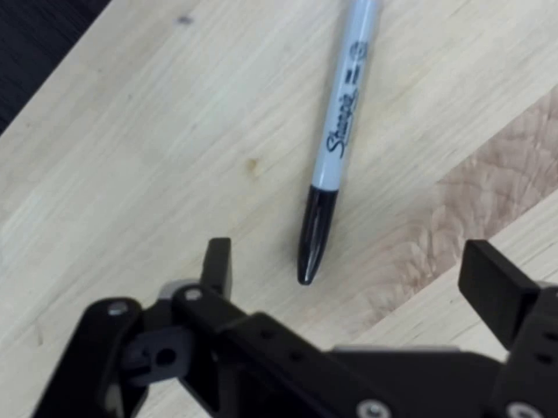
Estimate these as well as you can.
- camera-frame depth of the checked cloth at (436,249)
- checked cloth not visible
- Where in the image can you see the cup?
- not in frame
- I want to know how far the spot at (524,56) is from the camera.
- 18.1 centimeters
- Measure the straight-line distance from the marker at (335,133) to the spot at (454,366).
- 10.9 centimeters
